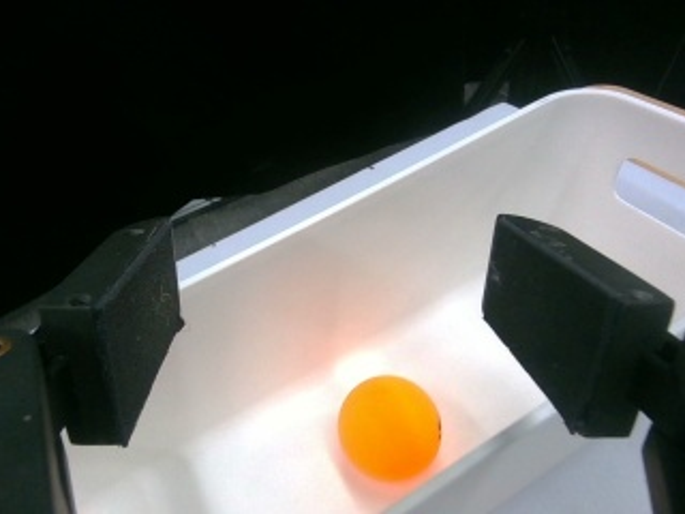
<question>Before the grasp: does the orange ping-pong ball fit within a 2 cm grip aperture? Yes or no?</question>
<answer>No.</answer>
